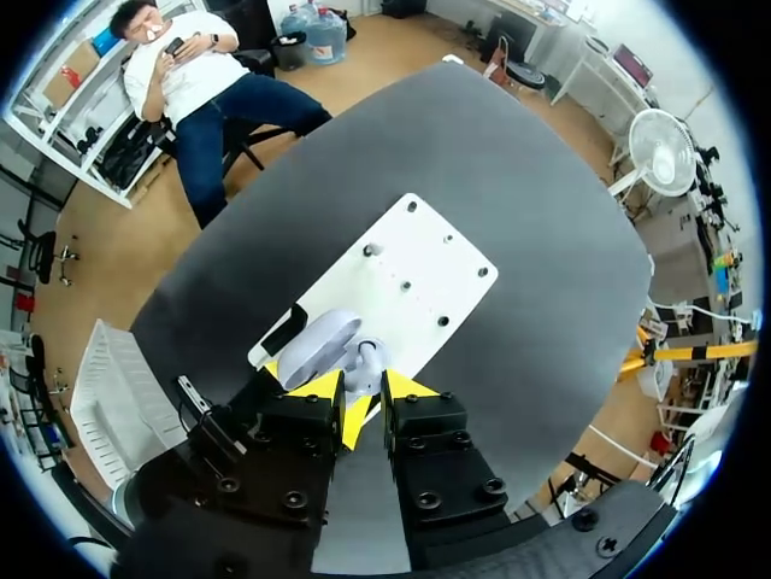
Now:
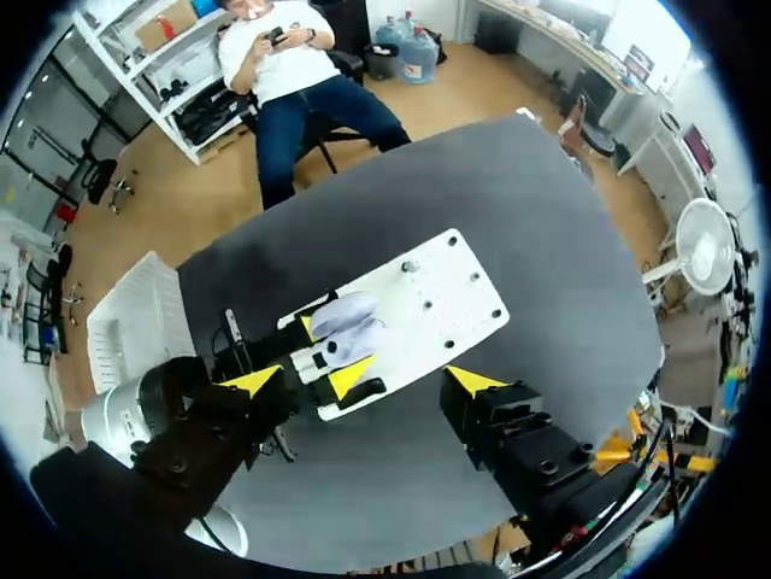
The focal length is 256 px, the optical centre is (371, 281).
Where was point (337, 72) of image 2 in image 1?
[246, 71]
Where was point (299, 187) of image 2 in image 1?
[231, 198]
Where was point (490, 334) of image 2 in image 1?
[483, 296]
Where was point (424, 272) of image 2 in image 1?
[390, 250]
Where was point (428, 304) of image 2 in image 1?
[406, 285]
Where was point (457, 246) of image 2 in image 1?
[418, 211]
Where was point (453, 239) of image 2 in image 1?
[412, 204]
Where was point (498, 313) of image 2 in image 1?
[484, 271]
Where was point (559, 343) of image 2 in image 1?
[553, 284]
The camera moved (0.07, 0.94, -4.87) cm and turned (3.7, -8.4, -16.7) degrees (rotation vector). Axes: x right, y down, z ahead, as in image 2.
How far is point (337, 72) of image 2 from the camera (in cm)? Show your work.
Match in image 1: (246, 71)
Lens distortion: too large to triangulate
Depth by eye ≈ 81.0 cm
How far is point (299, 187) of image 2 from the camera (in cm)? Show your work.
Match in image 1: (231, 198)
Lens distortion: too large to triangulate
Depth by eye ≈ 130.1 cm
